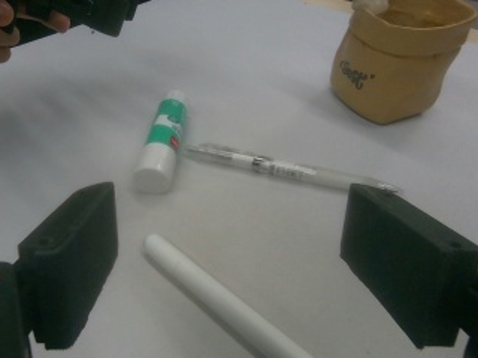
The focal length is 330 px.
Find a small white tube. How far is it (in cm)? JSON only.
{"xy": [262, 334], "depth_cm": 15.2}
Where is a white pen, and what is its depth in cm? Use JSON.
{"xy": [217, 152], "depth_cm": 24.5}
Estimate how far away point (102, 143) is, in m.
0.271
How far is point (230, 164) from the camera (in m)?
0.242
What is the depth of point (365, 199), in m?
0.087
